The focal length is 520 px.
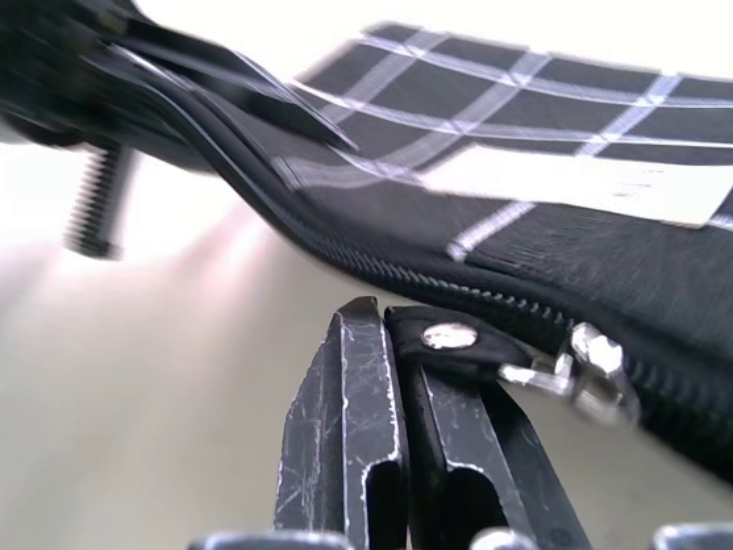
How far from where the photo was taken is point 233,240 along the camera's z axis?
201 millimetres

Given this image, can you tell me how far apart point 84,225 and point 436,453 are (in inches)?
5.38

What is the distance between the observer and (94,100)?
4.33 inches

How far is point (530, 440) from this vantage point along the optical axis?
0.213 feet

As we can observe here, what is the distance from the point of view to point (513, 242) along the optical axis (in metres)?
0.091

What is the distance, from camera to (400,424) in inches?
2.40

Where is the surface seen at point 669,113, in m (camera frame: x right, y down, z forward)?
(0.075, -0.040, 0.129)

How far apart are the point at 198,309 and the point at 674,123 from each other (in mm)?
164

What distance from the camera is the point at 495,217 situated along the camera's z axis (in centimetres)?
10.0

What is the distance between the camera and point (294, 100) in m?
0.126

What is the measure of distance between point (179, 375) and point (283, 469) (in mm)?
144

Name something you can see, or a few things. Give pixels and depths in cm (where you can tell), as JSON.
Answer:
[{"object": "zipper slider", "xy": [583, 357]}, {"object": "black zipper pull strap", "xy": [452, 337], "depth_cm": 7.4}]

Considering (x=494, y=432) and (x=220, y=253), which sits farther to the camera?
(x=220, y=253)

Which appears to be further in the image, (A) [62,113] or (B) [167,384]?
(B) [167,384]

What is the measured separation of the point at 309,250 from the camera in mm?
91

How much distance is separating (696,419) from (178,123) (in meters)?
0.099

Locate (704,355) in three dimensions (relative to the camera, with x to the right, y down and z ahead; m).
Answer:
(0.047, 0.011, 0.074)

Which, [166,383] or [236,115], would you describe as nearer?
[236,115]
